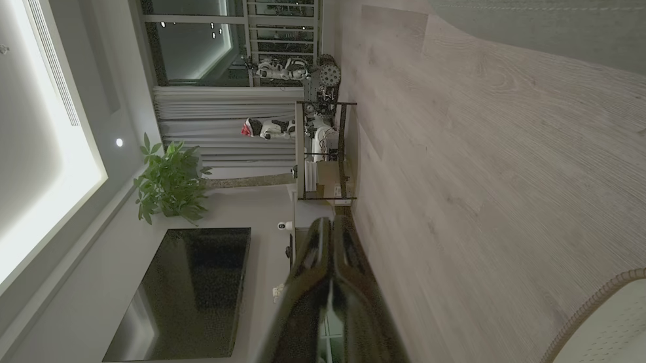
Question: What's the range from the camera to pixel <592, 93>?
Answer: Somewhere near 51.4 cm.

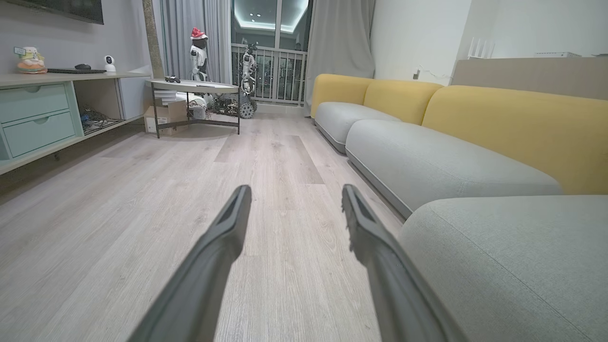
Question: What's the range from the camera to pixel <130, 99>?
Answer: Somewhere near 177.6 cm.

